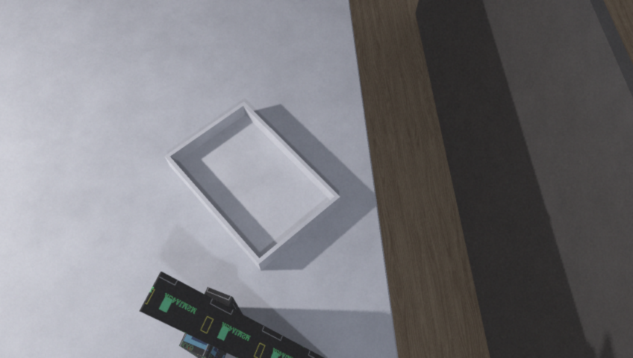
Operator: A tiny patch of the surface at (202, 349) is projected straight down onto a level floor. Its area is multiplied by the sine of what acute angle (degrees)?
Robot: 89°.
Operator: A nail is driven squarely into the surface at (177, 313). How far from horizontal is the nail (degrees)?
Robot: 51°.
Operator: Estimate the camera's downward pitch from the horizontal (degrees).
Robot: 63°.
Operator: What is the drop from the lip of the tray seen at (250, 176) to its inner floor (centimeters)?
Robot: 2.4 centimetres.
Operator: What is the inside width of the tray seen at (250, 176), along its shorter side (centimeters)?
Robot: 13.4 centimetres.
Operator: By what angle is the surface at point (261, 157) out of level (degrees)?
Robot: 0°.
